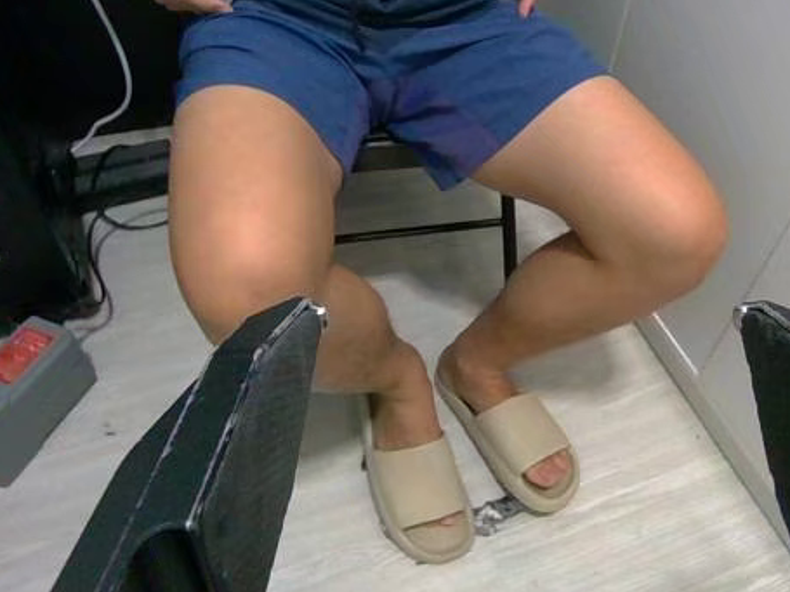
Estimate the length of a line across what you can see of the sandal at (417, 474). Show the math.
Actual span ≈ 10.4 cm
Opposite edges: (369, 491), (453, 463)
Apparent span = √((453 − 369)² + (491 − 463)²) = 89 px
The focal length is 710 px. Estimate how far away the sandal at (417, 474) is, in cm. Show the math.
Depth = focal length × actual span ÷ apparent span = 710 × 10.4 ÷ 89 = 83.0 cm
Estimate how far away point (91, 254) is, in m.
1.07
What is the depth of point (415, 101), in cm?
73.9
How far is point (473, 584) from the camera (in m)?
0.82
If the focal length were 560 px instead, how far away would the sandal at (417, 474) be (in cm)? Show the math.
Depth = focal length × actual span ÷ apparent span = 560 × 10.4 ÷ 89 = 65.4 cm
